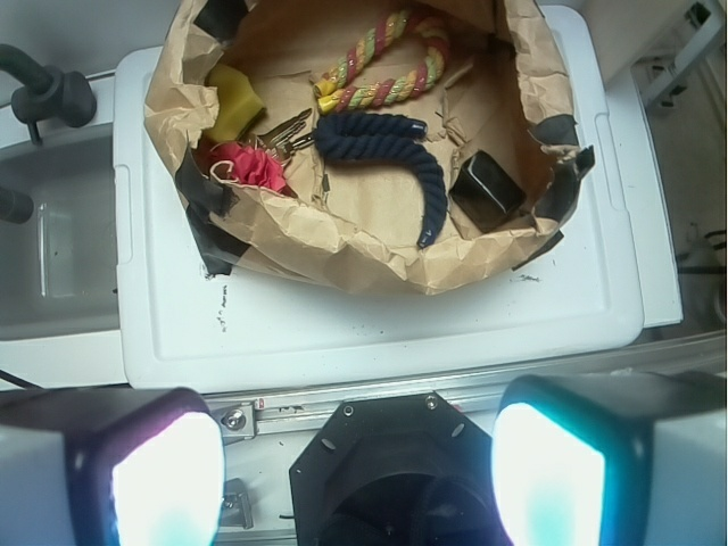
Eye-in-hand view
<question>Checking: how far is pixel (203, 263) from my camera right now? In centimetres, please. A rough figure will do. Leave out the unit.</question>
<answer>30</answer>
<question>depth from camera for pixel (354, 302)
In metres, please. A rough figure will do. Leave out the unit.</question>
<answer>0.29</answer>
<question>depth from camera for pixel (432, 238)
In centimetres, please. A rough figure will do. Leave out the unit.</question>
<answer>28</answer>
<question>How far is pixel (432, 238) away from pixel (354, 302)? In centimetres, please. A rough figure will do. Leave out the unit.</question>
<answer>8</answer>
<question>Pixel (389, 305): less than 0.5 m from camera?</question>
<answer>yes</answer>
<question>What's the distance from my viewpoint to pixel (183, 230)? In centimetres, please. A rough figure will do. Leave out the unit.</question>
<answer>30</answer>
